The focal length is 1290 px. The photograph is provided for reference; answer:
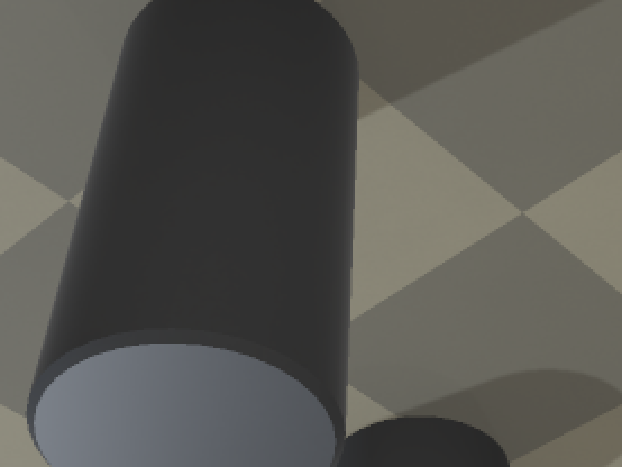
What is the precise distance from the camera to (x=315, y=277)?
0.142 metres

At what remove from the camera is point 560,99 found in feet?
0.607

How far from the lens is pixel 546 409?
9.34 inches

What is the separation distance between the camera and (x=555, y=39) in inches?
6.98

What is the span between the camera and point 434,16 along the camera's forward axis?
0.176 meters

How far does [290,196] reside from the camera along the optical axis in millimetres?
146
